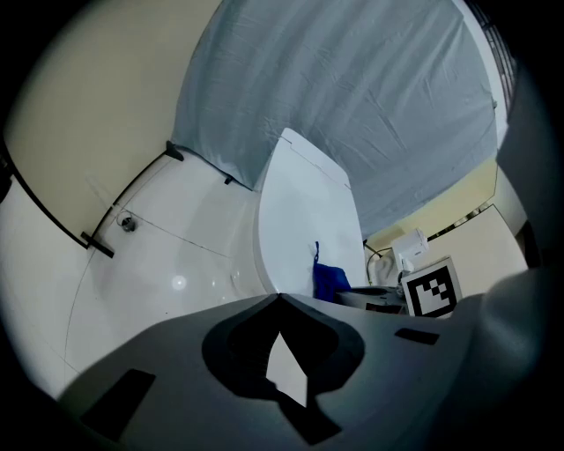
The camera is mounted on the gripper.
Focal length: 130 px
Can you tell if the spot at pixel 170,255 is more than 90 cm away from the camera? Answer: no
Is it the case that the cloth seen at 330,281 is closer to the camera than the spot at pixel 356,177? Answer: yes
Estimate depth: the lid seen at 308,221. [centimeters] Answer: Estimated at 31.2 cm.
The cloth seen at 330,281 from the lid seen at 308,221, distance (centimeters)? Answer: Just about 14.3 cm.
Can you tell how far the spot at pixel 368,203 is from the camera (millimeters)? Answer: Close to 958 mm.
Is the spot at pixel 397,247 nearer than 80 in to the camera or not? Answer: yes
